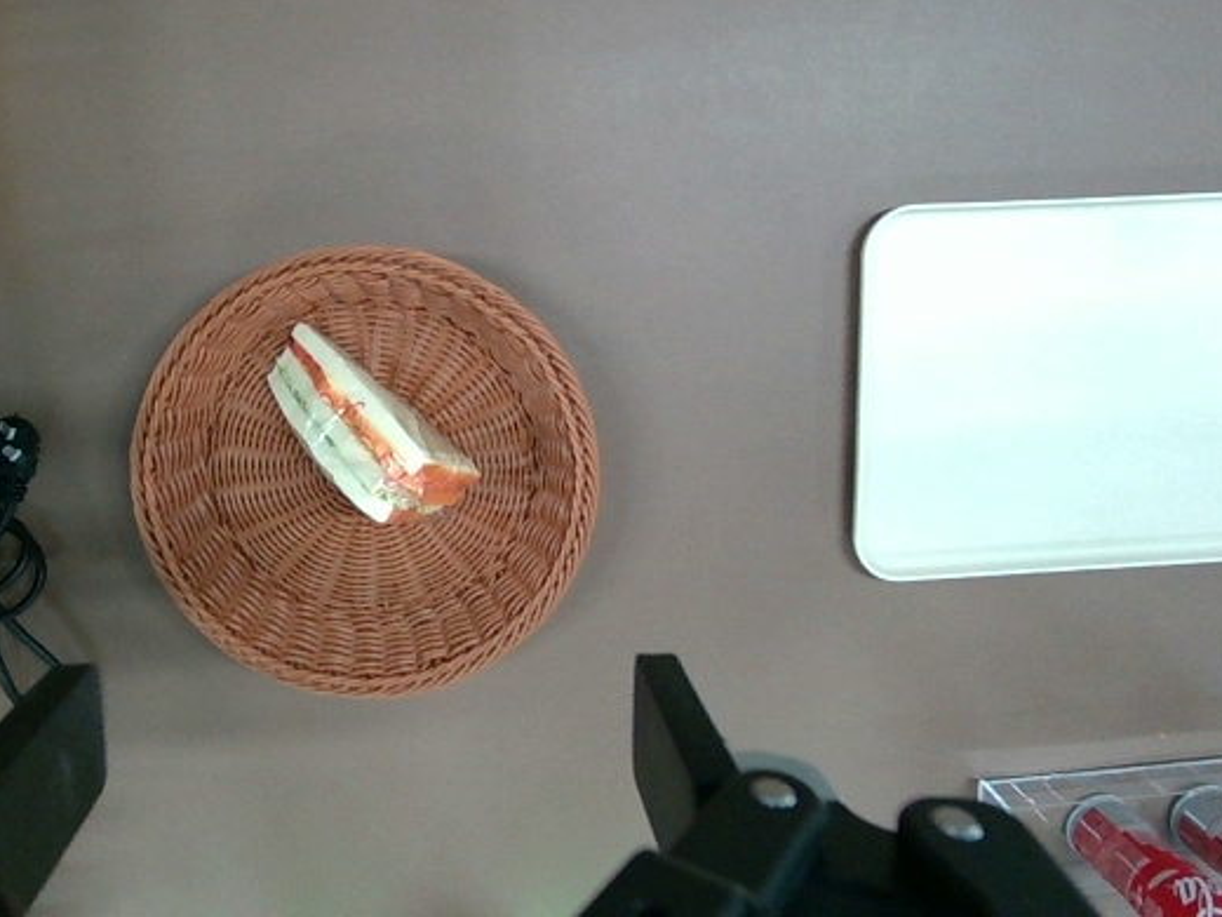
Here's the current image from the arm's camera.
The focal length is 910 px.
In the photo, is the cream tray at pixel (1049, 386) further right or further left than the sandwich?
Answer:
right
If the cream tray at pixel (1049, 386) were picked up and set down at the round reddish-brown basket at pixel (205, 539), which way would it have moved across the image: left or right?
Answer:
left
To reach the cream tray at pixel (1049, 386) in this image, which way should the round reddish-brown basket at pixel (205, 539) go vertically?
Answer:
up
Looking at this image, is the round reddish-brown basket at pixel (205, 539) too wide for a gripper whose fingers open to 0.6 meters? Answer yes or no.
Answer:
no
